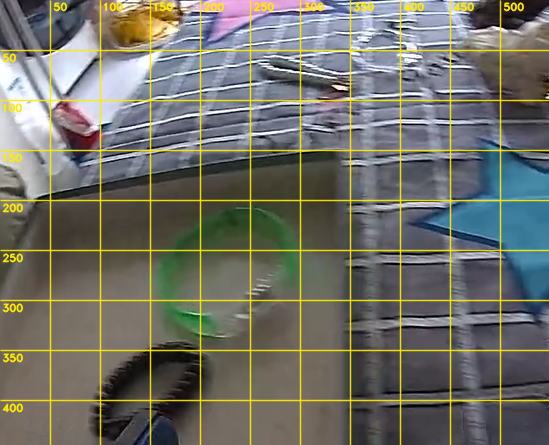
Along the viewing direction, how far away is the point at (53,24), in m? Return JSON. {"answer_m": 1.620}
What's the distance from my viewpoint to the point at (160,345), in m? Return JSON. {"answer_m": 0.237}
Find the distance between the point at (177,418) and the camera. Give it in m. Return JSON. {"answer_m": 0.219}
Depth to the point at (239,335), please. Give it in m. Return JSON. {"answer_m": 0.242}
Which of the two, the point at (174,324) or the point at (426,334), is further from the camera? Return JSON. {"answer": "point at (174,324)"}
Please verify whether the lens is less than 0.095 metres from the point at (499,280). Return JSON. {"answer": false}
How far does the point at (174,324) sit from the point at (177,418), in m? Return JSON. {"answer_m": 0.052}
